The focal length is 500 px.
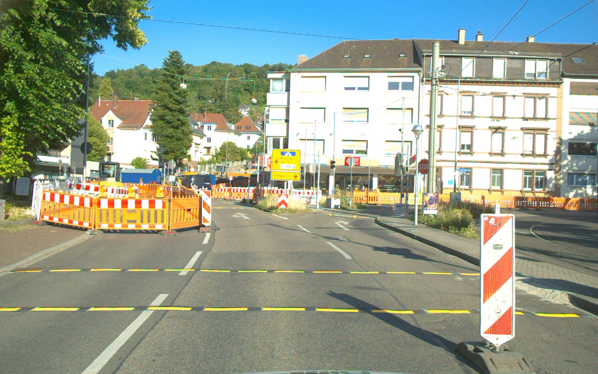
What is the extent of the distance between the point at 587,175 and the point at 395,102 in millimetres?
19369

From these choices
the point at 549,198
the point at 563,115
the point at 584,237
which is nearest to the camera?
the point at 584,237

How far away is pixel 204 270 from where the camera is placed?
886 centimetres

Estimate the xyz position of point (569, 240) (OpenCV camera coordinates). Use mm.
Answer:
(8890, 1809, 16824)

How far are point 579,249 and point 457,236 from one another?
11.1 ft

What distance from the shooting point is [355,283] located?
7.92 metres

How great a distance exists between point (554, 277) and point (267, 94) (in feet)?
146

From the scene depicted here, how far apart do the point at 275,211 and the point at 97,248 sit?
49.1ft

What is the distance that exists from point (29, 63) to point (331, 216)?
1419 cm

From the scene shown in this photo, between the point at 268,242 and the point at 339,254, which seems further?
the point at 268,242

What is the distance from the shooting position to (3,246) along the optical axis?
1145 centimetres

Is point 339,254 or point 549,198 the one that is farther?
point 549,198

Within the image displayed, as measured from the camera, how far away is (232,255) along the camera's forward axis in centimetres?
1072

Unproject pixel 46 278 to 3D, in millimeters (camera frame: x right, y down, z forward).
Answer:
(-4162, 1449, 8124)

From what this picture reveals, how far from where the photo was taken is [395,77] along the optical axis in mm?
48546

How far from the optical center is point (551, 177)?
47.7 meters

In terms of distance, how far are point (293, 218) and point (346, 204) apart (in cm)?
1126

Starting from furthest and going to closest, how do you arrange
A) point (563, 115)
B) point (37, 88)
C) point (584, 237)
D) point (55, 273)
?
point (563, 115) > point (584, 237) > point (37, 88) > point (55, 273)

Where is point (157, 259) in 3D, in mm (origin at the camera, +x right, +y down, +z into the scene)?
(-2946, 1452, 10129)

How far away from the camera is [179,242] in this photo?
13.2 metres

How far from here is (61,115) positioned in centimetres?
1726

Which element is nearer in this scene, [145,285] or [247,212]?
[145,285]

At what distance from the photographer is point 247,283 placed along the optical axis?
7772 millimetres
